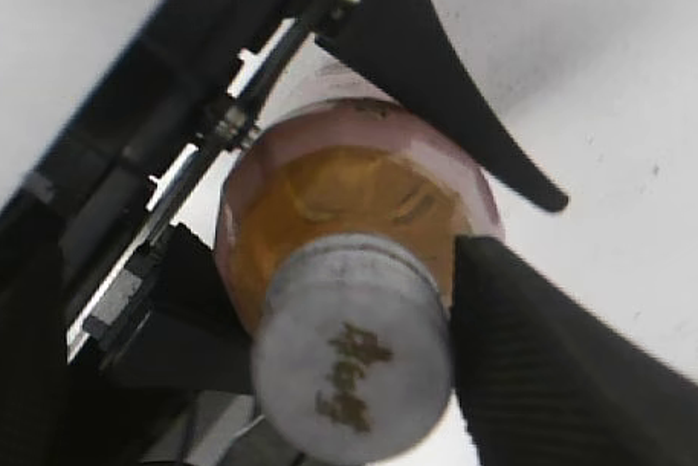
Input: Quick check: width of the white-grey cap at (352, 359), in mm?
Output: 28 millimetres.
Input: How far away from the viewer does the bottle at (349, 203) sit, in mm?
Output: 140 millimetres.
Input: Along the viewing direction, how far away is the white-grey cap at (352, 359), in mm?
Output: 107 millimetres.
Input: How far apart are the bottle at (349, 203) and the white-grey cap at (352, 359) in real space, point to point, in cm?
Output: 4 centimetres.
